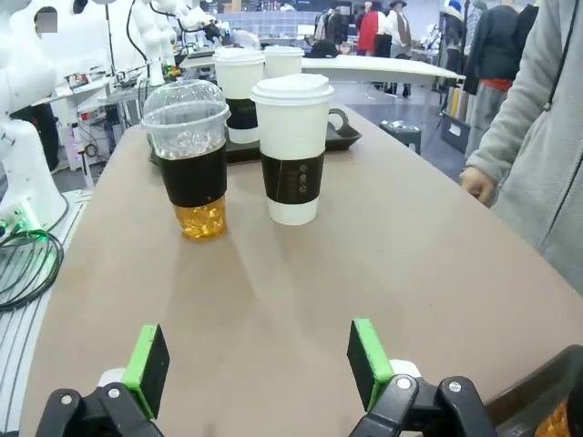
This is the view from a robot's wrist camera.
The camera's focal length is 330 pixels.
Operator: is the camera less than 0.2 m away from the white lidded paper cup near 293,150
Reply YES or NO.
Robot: NO.
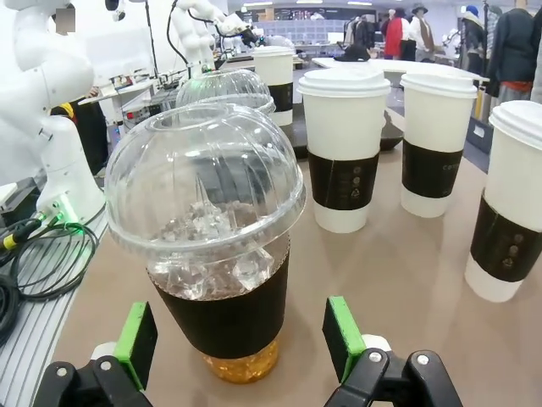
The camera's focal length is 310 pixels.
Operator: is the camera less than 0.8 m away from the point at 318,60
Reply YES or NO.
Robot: NO.
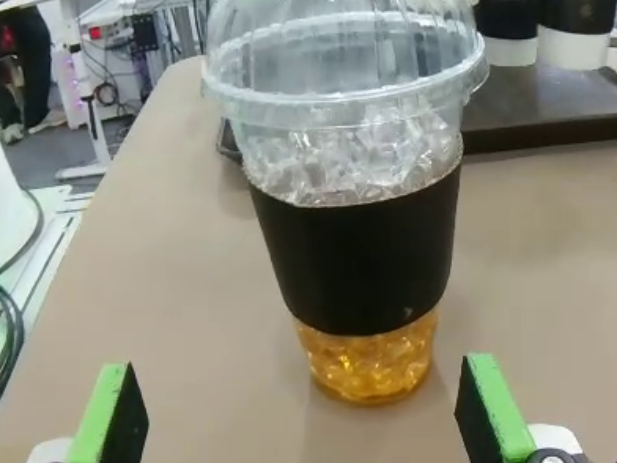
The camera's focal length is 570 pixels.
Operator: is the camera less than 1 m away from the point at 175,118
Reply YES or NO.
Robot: YES.
